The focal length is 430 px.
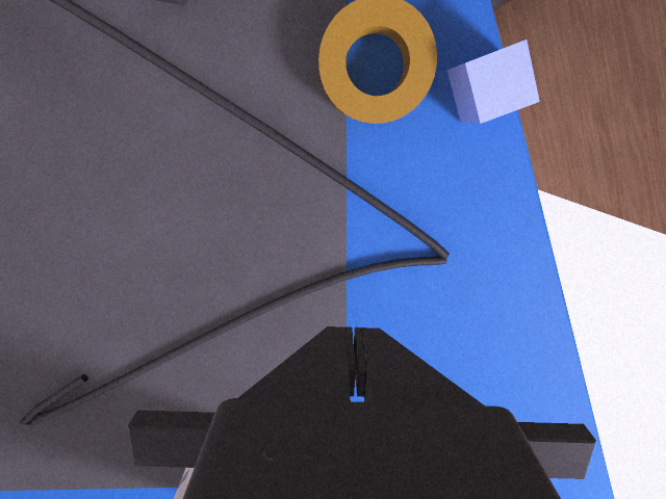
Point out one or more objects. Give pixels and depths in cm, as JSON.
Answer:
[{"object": "block", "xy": [494, 84], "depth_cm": 20.3}]

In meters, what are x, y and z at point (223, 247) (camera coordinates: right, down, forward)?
(-0.067, -0.001, 0.259)

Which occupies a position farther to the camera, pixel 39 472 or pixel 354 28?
pixel 39 472

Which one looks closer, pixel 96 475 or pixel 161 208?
pixel 161 208

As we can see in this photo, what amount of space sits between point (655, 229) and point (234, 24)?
73.0 cm

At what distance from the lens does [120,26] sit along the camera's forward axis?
222 millimetres

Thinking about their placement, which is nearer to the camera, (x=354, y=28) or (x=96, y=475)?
(x=354, y=28)

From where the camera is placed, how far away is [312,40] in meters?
0.225

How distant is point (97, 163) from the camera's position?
24.3 cm

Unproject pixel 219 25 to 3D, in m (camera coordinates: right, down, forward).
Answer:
(-0.060, -0.117, 0.222)

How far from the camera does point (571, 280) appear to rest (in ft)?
4.004

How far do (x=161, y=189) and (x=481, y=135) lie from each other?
0.187 m

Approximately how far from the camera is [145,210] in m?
0.252

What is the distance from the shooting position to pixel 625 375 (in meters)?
1.319

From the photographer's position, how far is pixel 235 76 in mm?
230

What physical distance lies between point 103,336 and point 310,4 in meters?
0.236

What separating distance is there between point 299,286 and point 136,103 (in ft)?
0.456

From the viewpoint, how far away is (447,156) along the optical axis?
24.5cm
